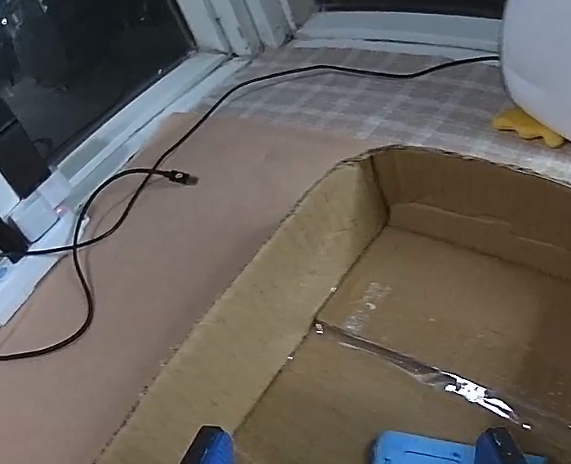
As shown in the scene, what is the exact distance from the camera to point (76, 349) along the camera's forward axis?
34.4 centimetres

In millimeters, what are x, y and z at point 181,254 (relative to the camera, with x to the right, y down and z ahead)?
(-78, 16, 373)

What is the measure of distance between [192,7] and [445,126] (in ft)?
1.186

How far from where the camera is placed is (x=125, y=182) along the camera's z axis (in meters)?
0.484

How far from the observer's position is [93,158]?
514 millimetres

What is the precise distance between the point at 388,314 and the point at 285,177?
0.546ft

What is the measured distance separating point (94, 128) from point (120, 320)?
289 mm

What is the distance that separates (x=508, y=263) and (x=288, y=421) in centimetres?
14.6

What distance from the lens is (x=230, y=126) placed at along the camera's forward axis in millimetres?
486

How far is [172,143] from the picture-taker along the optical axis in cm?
50.1

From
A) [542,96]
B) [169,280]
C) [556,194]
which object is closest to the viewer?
[556,194]

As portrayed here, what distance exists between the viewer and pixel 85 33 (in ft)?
1.652

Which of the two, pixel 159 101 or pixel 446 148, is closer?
pixel 446 148

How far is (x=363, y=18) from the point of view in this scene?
0.536 meters

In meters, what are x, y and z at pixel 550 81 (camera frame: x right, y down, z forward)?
(0.170, -0.106, 0.290)

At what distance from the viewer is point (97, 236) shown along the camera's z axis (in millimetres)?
437

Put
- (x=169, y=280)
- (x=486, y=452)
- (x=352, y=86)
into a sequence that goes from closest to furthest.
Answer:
(x=486, y=452)
(x=169, y=280)
(x=352, y=86)

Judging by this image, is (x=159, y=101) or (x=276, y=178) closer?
(x=276, y=178)

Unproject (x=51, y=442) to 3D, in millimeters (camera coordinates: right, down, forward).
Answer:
(-162, 133, 292)

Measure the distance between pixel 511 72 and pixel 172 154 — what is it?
1.044 feet

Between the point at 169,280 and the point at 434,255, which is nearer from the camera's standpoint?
the point at 434,255

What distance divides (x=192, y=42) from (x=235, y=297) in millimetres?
472

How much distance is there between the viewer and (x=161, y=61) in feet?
1.925
